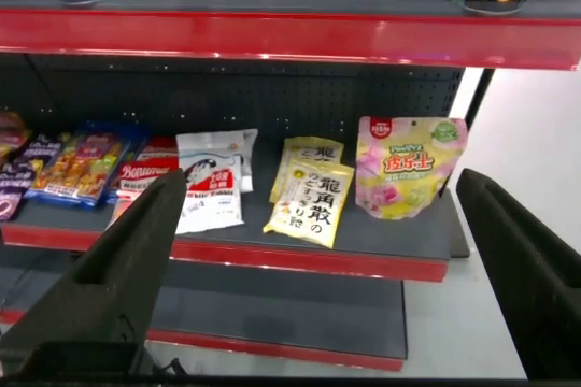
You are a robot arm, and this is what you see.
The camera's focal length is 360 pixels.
How much distance separates the camera from the yellow packet at x=309, y=205? Write numbers in words. sixty-six centimetres
In this image, is the yellow packet at x=309, y=205 narrower than 7 centimetres? Yes or no? no
